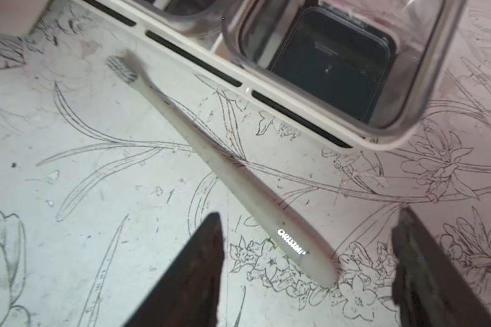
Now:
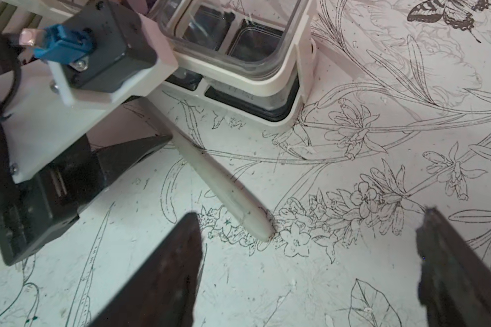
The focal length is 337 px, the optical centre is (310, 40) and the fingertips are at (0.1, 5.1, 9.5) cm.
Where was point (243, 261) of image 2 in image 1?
[290, 315]
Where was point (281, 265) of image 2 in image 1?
out of view
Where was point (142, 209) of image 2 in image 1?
[163, 229]
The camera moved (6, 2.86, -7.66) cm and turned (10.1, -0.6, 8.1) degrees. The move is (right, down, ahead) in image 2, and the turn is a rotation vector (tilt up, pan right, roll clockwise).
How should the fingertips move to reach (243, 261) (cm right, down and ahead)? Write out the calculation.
Same point in image 1: (290, 315)
Lens distortion: small
Corrected for the turn = (290, 315) rotated by (-10.1, 0.6, -8.1) degrees = (341, 432)
Disparity in y = 432 - 261 = 171 px
Pixels from centre = 432 - 40 = 392 px
Depth = (focal length * move down - pixels from centre * move ahead) / disparity = (337 * 2.86 - 392 * (-7.66)) / 171 = (963.82 - (-3002.72)) / 171 = 3966.54 / 171 = 23.2 cm
Right of the camera: about -4.6 cm
Down from the camera: about 14.2 cm
From the fingertips = (right, down, depth) - fingertips = (-4.6, 14.2, 23.2) - (0.1, 5.1, 9.5) = (-4.7, 9.1, 13.7) cm
Between the fingers? no
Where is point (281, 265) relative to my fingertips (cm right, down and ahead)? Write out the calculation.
Same point in image 1: out of view, so can't triangulate
Estimated depth: about 23.3 cm
Right of the camera: about -2.0 cm
Down from the camera: about 14.6 cm
From the fingertips = (right, down, depth) - fingertips = (-2.0, 14.6, 23.3) - (0.1, 5.1, 9.5) = (-2.1, 9.5, 13.8) cm
Between the fingers? no
